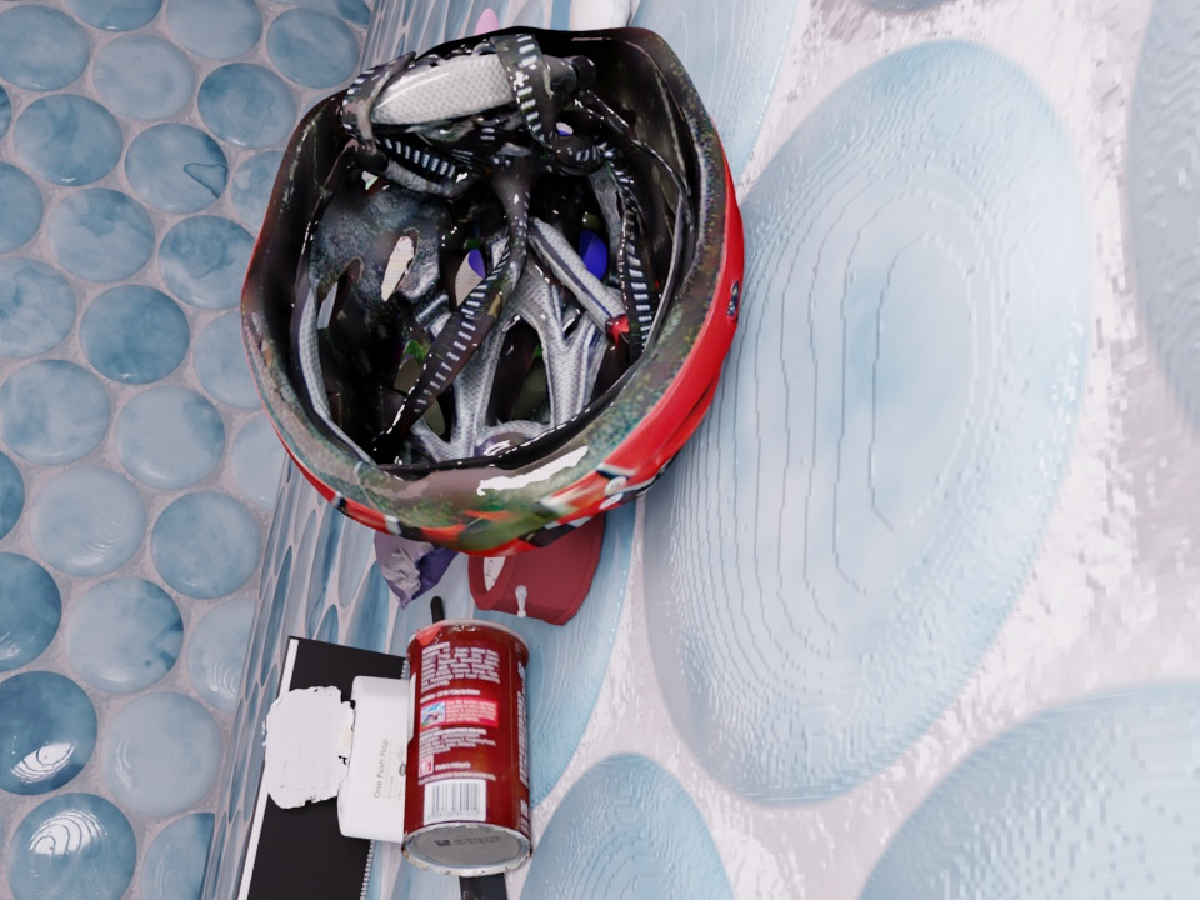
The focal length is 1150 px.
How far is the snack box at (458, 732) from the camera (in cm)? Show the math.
Opposite edges: (466, 620), (466, 877)
Real span ≈ 14.2 cm
Span in pixels = 877 − 620 = 257 px
Depth = focal length × real span / span in pixels = 1150 × 14.2 / 257 = 63.5 cm
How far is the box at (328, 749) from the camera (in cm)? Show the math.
Opposite edges: (361, 675), (361, 839)
Real span ≈ 12.0 cm
Span in pixels = 839 − 675 = 164 px
Depth = focal length × real span / span in pixels = 1150 × 12.0 / 164 = 84.1 cm
